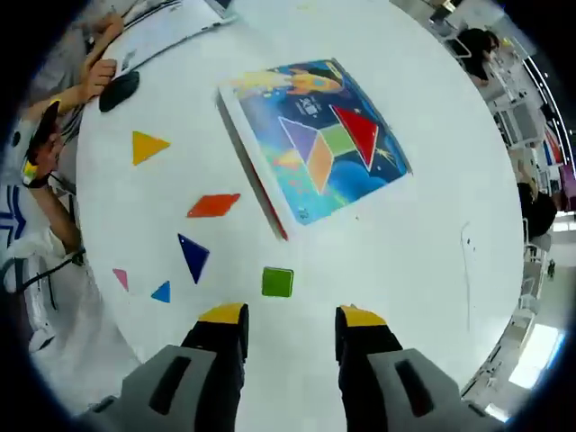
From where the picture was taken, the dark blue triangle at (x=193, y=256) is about 183 mm away.
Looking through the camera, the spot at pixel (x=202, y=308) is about 181 mm away.
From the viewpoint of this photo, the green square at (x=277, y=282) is 193 mm away.
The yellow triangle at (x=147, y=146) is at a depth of 181 mm.
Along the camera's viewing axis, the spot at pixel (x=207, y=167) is 190 mm out.
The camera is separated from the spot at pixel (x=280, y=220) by 169 mm.
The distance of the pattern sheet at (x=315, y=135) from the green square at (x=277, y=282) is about 158 mm.
